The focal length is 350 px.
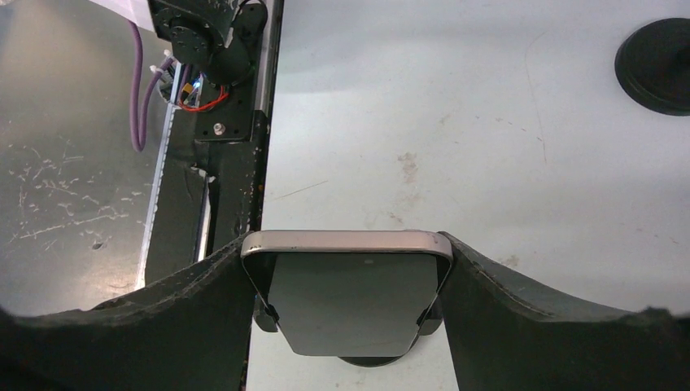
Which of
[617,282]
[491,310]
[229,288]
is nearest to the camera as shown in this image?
[491,310]

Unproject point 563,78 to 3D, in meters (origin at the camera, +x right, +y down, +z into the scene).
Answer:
(0.245, -0.133, 0.395)

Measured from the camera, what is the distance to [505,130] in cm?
38.8

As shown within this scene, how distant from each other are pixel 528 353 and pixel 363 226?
1.039 ft

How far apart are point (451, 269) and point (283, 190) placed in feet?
1.014

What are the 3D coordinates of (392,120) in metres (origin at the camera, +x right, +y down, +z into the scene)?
(0.052, -0.087, 0.409)

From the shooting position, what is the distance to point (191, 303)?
0.079 meters

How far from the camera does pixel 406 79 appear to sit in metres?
0.421

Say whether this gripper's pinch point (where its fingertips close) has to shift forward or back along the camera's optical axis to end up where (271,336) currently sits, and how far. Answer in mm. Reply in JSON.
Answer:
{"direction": "forward", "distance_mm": 213}

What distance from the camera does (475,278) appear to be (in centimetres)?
9.3

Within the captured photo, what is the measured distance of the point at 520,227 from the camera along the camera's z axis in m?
0.358

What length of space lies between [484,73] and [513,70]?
0.109 feet

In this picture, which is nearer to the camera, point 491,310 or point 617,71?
point 491,310

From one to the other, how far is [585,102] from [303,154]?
322 millimetres

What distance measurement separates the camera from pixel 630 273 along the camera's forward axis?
13.13 inches

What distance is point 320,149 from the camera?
41.2 cm

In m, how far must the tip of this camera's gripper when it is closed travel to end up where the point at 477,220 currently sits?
0.256

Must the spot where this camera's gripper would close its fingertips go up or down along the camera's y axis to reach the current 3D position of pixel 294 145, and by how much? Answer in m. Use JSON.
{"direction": "up", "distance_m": 0.078}

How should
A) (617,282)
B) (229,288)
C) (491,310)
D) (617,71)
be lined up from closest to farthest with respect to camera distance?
(491,310), (229,288), (617,282), (617,71)

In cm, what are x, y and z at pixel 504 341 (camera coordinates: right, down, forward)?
(3.4, 3.1, 7.4)

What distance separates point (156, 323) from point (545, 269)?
1.202 feet

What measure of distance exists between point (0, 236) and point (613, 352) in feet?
2.002

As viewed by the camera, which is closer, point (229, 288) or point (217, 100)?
point (229, 288)

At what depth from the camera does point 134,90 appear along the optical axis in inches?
18.17

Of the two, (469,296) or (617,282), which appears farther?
(617,282)

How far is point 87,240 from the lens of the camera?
41.6 centimetres

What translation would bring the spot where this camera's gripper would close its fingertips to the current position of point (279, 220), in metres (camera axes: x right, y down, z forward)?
(-0.076, 0.010, 0.246)
